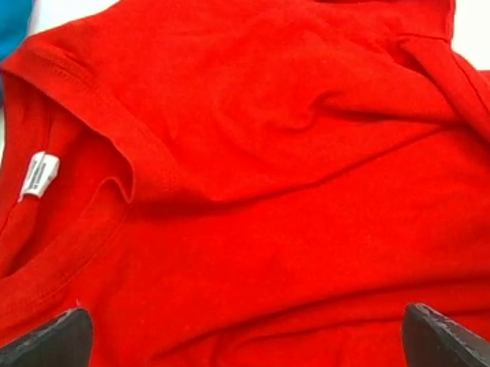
Only counting the approach direction, the red cloth @ (288,169) is forward of the fingertip plane by 160 mm.
The camera is separated from the white label by 295 mm.
The side-to-side move that centers the gripper on the white label is 120 mm left.
In the photo, the red cloth @ (288,169) is found to the right of the gripper.
